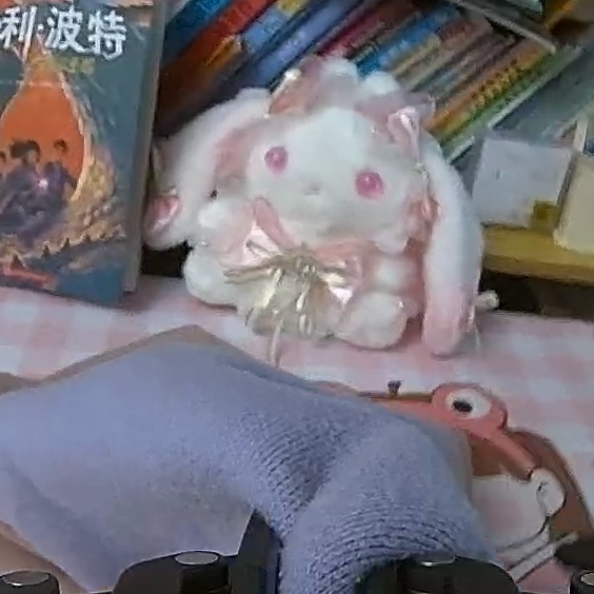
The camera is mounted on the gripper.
Suppose the plush rabbit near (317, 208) and the book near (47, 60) trade spots. Would the plush rabbit then be the one farther right in the image?

no

If this photo were mirrored left-to-right, would the plush rabbit then appear to the right of the book?

no

